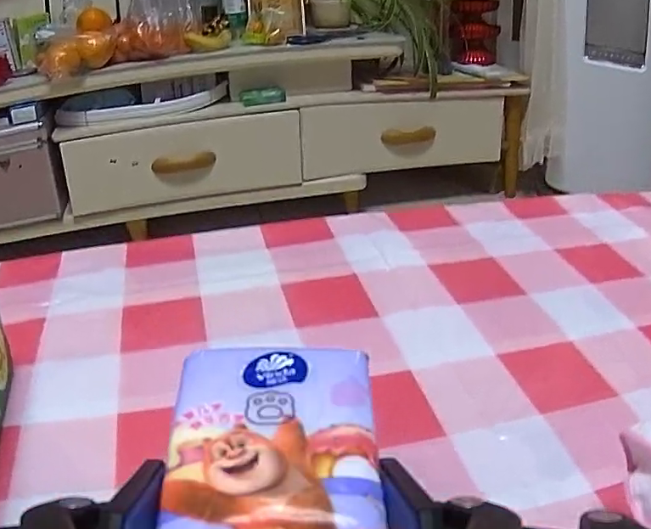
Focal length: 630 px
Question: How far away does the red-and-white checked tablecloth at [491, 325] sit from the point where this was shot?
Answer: 14.7 inches

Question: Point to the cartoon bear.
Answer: [272, 479]

